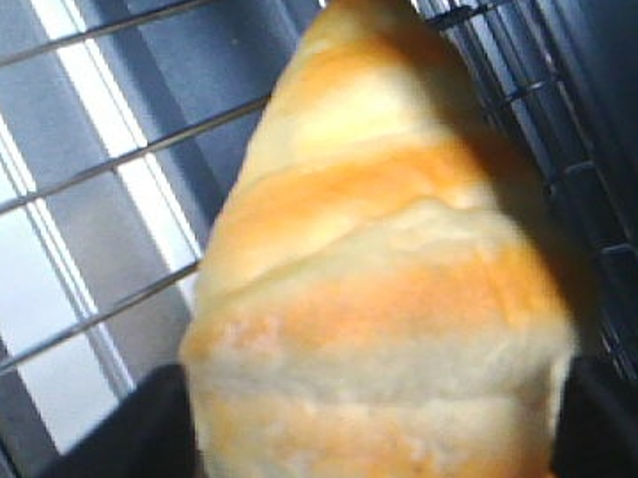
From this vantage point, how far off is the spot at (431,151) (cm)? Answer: Depth: 14.4 cm.
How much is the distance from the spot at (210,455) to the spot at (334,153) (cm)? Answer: Somewhere around 5.2 cm.
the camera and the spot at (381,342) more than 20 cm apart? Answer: no
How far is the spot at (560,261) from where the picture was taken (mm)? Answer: Depth: 140 mm.
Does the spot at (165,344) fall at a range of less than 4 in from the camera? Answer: no
